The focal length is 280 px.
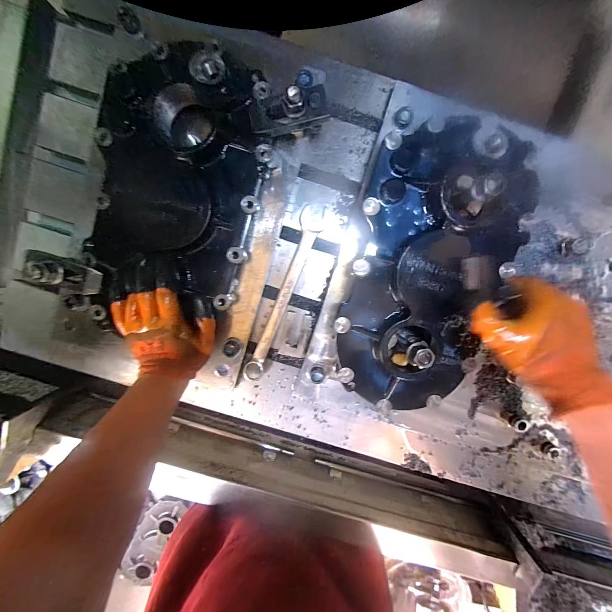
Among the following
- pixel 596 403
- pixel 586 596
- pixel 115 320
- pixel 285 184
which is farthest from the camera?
pixel 586 596

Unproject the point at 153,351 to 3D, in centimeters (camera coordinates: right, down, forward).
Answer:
(-19.6, 5.8, 36.1)

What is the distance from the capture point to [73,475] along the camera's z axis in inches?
9.84

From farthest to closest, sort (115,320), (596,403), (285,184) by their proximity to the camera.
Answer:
(285,184), (115,320), (596,403)

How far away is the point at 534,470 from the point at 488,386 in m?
0.220

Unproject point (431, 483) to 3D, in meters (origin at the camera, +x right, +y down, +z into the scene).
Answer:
(0.317, 0.449, 0.711)

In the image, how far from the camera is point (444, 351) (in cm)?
39.9

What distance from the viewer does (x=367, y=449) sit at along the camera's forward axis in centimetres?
50.8

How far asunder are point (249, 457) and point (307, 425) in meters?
0.291

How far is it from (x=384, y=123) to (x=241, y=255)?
0.284 m

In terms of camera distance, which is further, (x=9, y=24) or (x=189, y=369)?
(x=9, y=24)

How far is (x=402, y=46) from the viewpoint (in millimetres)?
1096

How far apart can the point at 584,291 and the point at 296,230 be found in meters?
0.468

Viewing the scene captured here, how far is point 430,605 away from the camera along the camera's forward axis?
2.912ft

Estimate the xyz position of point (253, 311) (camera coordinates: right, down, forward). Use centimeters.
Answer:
(-8.3, 0.8, 44.4)

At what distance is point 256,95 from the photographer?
1.212 feet

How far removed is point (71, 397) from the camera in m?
0.651

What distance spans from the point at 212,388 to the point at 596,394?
48.8cm

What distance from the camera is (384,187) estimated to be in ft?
1.316

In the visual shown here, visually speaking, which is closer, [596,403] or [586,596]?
[596,403]

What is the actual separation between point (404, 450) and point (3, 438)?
717 millimetres

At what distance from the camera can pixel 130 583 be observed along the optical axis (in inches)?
46.45
